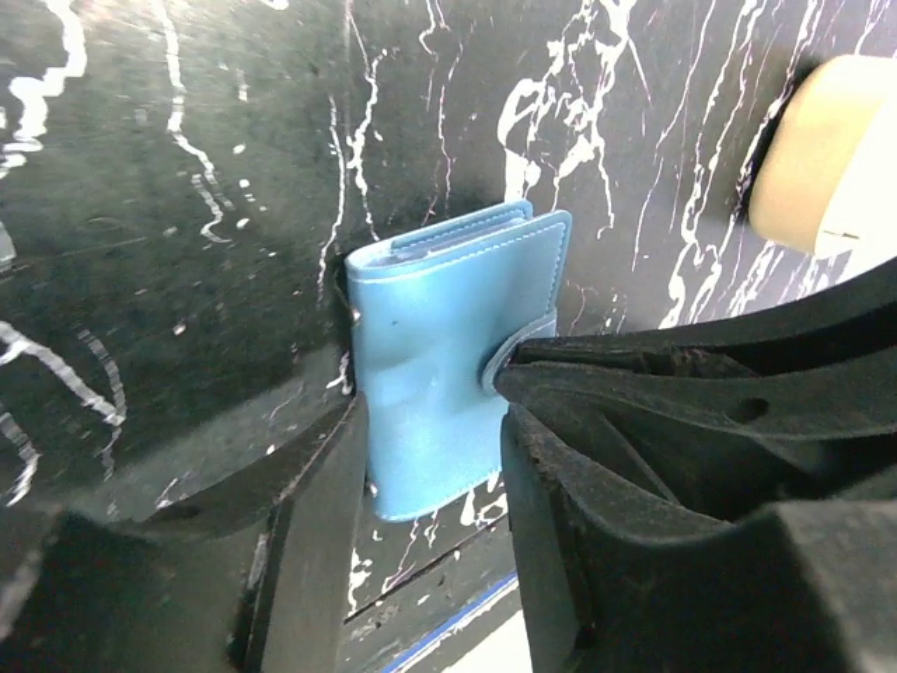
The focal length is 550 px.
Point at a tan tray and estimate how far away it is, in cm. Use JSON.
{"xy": [826, 154], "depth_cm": 26.9}
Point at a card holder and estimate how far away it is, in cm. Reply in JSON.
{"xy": [435, 323], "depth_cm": 16.1}
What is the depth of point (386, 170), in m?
0.146
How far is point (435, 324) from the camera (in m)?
0.162
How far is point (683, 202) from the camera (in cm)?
26.5
